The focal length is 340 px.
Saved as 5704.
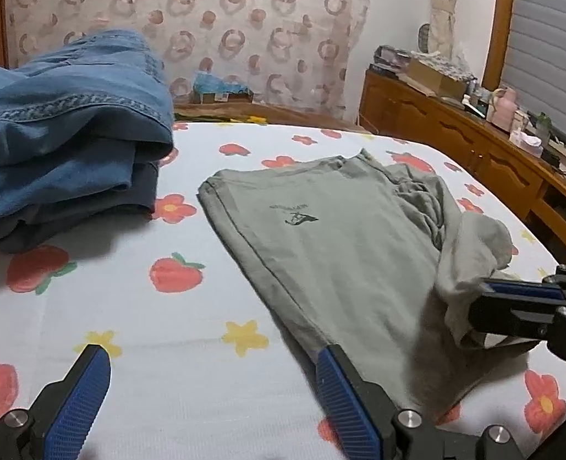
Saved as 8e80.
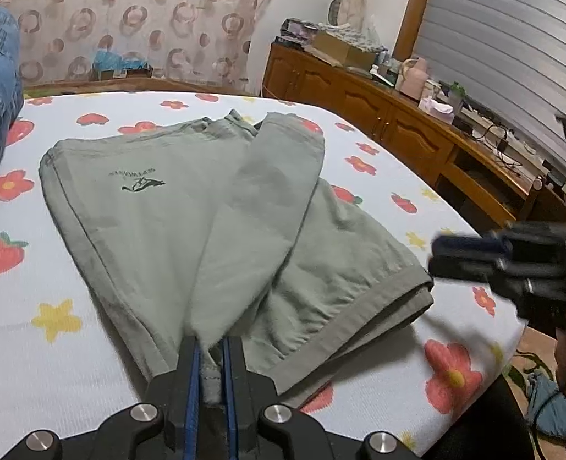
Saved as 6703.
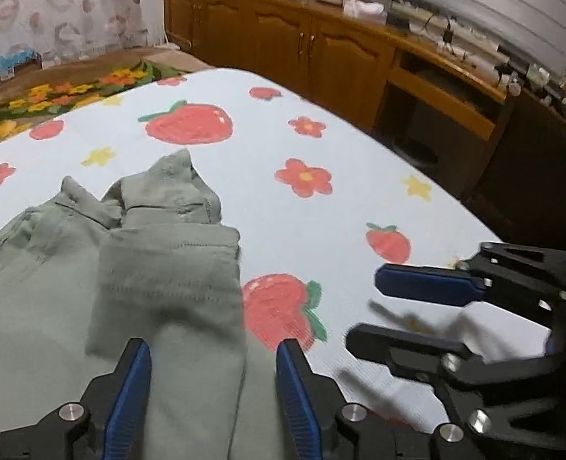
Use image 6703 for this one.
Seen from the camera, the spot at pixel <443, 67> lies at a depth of 99.5 centimeters.
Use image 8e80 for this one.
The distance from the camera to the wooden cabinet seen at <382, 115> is 152.9 centimeters.
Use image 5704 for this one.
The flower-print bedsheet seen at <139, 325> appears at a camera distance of 16.2 centimeters.
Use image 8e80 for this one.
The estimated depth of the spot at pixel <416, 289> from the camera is 18.3 centimeters.
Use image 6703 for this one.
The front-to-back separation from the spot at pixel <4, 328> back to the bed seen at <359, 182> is 14.9 centimeters.
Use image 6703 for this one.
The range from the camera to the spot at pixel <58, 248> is 15.6 centimeters.
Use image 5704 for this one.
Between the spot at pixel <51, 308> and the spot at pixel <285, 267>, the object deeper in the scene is the spot at pixel <285, 267>.
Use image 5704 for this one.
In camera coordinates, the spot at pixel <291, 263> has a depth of 22.1 centimeters.
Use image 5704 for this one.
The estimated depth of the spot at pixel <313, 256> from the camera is 23.3 centimeters.
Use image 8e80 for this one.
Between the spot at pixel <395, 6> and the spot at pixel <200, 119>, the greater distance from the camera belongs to the spot at pixel <395, 6>.
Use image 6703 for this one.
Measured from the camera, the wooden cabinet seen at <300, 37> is 127.3 centimeters away.
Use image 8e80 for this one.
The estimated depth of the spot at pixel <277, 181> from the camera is 23.3 centimeters.
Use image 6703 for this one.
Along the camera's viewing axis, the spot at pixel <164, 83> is 33.7 centimeters out.
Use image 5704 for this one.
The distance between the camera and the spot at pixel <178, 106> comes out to 133.3 centimeters.
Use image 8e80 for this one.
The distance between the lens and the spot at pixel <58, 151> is 20.9 centimeters.
